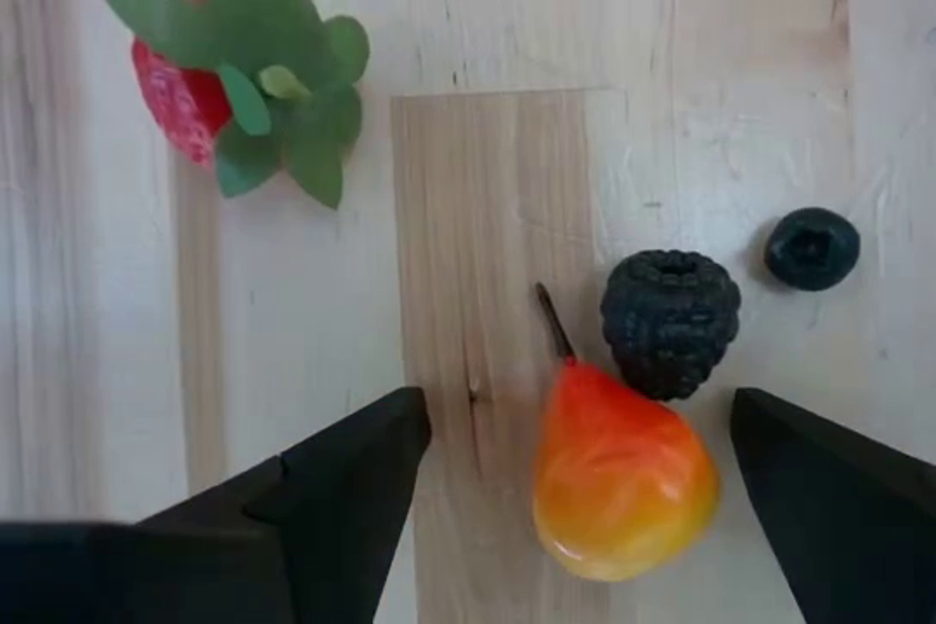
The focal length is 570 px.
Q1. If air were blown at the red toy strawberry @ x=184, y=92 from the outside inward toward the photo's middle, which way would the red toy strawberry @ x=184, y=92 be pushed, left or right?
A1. right

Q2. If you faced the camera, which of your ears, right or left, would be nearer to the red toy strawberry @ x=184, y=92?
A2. right

